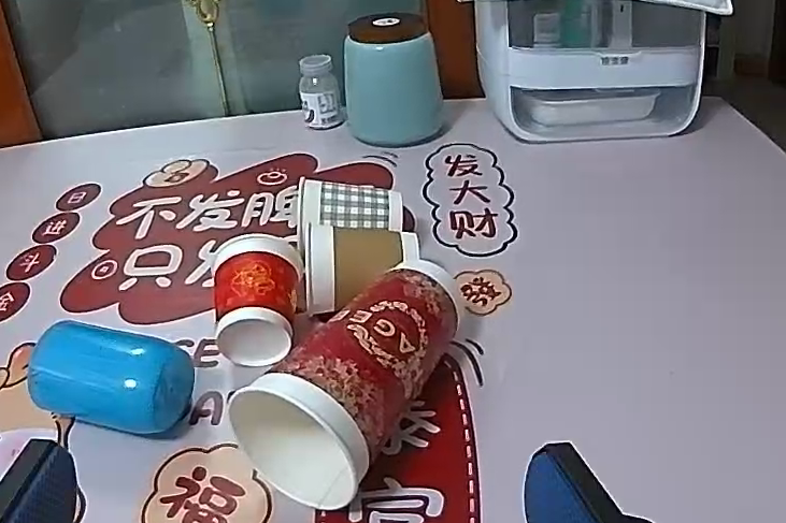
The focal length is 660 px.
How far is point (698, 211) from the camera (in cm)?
57.0
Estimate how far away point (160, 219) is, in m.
0.69
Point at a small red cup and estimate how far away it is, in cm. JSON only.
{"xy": [258, 298], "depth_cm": 46.7}
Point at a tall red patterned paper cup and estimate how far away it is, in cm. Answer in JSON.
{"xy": [349, 383], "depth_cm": 35.4}
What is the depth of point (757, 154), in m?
0.65
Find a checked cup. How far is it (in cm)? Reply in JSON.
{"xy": [349, 203], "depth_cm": 54.6}
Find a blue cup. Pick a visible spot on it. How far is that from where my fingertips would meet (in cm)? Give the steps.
Where the fingertips would meet: at (305, 463), depth: about 12.9 cm
Blue cup: at (113, 378), depth: about 42.3 cm
Ahead = object depth - fingertip depth = 42.3 - 12.9 = 29.4 cm
Right of the fingertips: about -12.5 cm
Down from the fingertips: about 2.8 cm
Total distance = sqrt(ahead^2 + right^2 + down^2) = sqrt(29.4^2 + (-12.5)^2 + 2.8^2) = 32.1 cm
